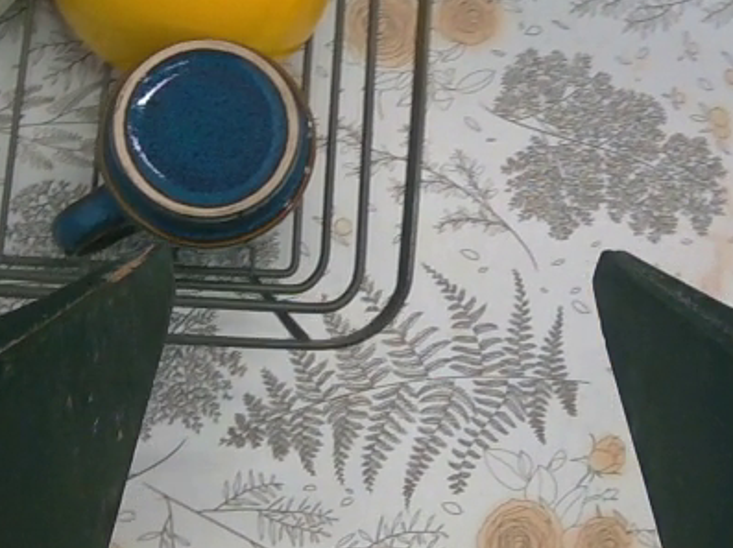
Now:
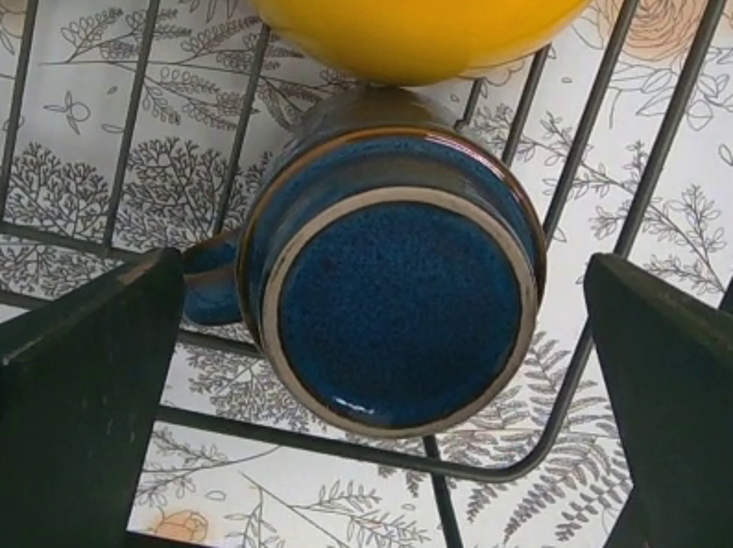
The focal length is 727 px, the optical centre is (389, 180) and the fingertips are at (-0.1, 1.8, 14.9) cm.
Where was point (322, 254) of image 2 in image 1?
[148, 96]
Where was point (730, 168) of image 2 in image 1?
[478, 133]
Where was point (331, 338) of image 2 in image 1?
[165, 153]
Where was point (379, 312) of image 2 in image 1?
[194, 130]
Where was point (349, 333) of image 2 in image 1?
[177, 147]
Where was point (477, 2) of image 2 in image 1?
out of view
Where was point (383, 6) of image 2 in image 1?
out of view
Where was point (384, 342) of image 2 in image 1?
[202, 150]
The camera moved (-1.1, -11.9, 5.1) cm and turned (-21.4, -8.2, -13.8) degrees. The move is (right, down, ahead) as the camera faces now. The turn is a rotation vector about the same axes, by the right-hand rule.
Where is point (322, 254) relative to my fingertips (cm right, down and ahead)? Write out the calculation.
Match in image 1: (148, 96)
Lens distortion: small
Corrected for the turn = (148, 96) rotated by (21.4, 8.2, 13.8) degrees = (299, -246)
Disparity in y = -246 - 254 = -500 px
Pixels from centre = -246 - 180 = -426 px
Depth = (focal length * move down - pixels from centre * move ahead) / disparity = (727 * (-11.9) - (-426) * 5.1) / (-500) = (-8651.3 - (-2172.6)) / (-500) = -6478.7 / (-500) = 13.0 cm
Right of the camera = (x - centre x) * depth / focal length = (322 - 389) * 13.0 / 727 = -1.2 cm
Down from the camera = (y - centre y) * depth / focal length = (254 - 180) * 13.0 / 727 = 1.3 cm
From the fingertips = (right, down, depth) - fingertips = (-1.2, 1.3, 13.0) - (-0.1, 1.8, 14.9) = (-1.1, -0.5, -1.9) cm
Would closing now pinch that exact spot? maybe
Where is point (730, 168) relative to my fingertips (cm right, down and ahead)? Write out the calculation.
Match in image 1: (478, 133)
Lens distortion: small
Corrected for the turn = (478, 133) rotated by (21.4, 8.2, 13.8) degrees = (646, -124)
Disparity in y = -124 - 168 = -292 px
Pixels from centre = -124 - 180 = -304 px
Depth = (focal length * move down - pixels from centre * move ahead) / disparity = (727 * (-11.9) - (-304) * 5.1) / (-292) = (-8651.3 - (-1550.4)) / (-292) = -7100.9 / (-292) = 24.3 cm
Right of the camera = (x - centre x) * depth / focal length = (730 - 389) * 24.3 / 727 = 11.4 cm
Down from the camera = (y - centre y) * depth / focal length = (168 - 180) * 24.3 / 727 = -0.4 cm
From the fingertips = (right, down, depth) - fingertips = (11.4, -0.4, 24.3) - (-0.1, 1.8, 14.9) = (11.5, -2.2, 9.4) cm
Would closing now pinch that exact spot? no
